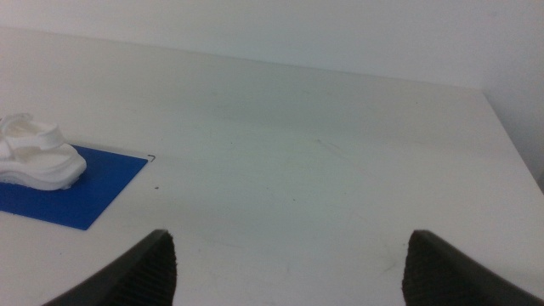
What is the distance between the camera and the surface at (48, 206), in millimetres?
about 325 mm

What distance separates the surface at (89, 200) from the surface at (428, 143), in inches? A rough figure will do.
about 14 in

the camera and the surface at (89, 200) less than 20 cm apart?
no

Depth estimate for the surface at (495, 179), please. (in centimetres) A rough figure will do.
about 39 cm

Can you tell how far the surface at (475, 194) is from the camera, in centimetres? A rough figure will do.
about 37 cm

